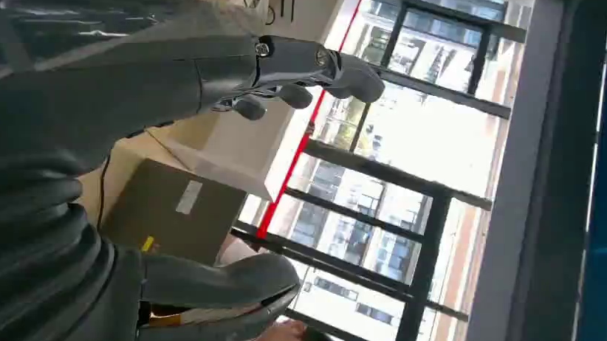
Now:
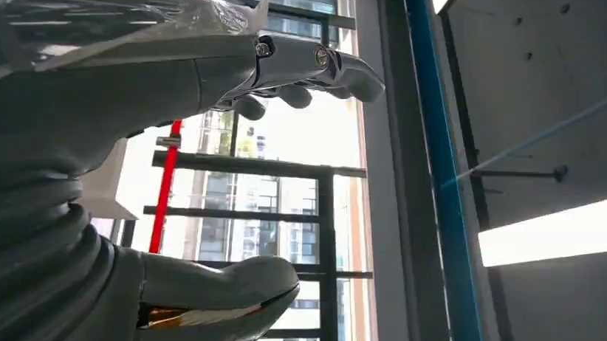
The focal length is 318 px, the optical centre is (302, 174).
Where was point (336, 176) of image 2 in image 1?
[454, 200]
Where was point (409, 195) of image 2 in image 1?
[540, 246]
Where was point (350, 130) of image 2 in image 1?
[484, 154]
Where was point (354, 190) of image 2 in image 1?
[469, 219]
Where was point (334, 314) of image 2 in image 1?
[412, 340]
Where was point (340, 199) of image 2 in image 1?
[450, 224]
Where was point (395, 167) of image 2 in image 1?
[531, 209]
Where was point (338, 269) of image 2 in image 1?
[428, 297]
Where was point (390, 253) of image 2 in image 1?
[496, 303]
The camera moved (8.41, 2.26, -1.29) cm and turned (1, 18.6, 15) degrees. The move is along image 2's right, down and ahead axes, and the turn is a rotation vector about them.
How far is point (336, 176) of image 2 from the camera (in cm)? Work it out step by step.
Same point in image 1: (454, 200)
Lens distortion: small
With the camera's turn undone = (454, 200) rotated by (-1, -18.6, -15) degrees = (344, 179)
Parallax in x = 344 − 336 = 8 px, too small to triangulate
Estimated depth ≈ 304.5 cm
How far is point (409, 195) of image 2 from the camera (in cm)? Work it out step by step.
Same point in image 1: (540, 246)
Lens distortion: small
With the camera's turn undone = (540, 246) rotated by (-1, -18.6, -15) degrees = (417, 198)
Parallax in x = 417 − 409 = 8 px, too small to triangulate
Estimated depth ≈ 273.9 cm
